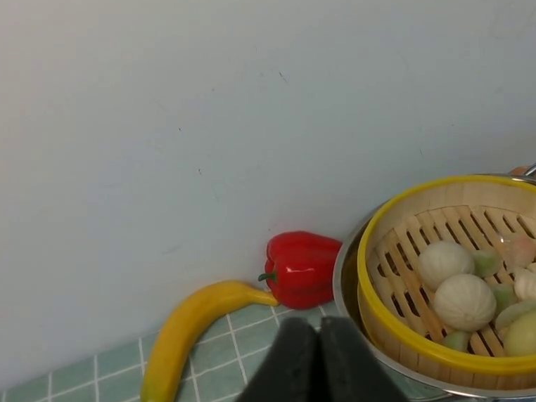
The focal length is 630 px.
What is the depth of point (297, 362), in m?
0.096
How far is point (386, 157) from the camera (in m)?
0.666
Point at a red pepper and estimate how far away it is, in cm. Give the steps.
Location: (302, 253)
Edges: (292, 307), (304, 231)
Size in pixels = √((304 - 292)² + (307 - 231)²) = 77 px
Actual size ≈ 7.8 cm
Distance = focal length × actual size / size in pixels = 630 × 7.8 / 77 = 63.8 cm
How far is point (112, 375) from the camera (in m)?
0.634
